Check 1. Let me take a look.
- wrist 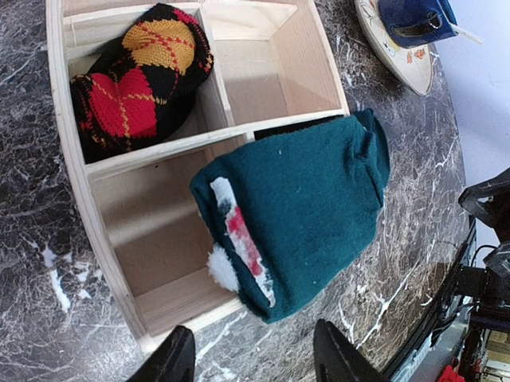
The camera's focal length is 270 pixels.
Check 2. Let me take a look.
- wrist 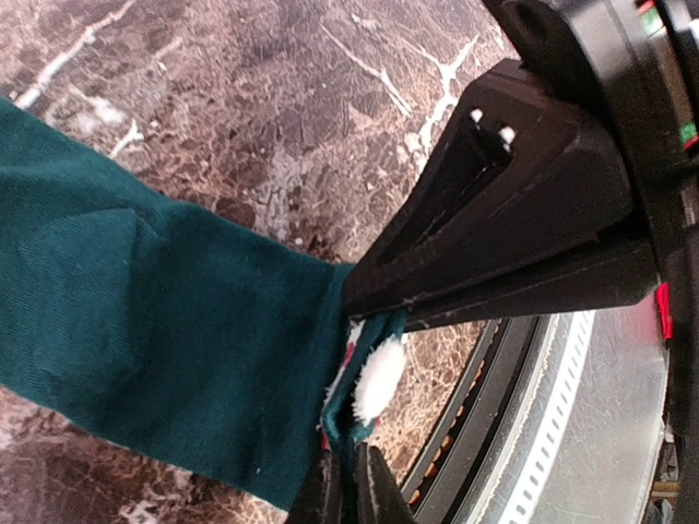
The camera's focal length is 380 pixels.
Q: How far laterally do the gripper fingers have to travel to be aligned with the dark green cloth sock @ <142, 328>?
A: Left by 0.060 meters
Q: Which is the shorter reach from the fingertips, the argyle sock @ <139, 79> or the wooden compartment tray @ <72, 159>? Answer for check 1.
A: The wooden compartment tray
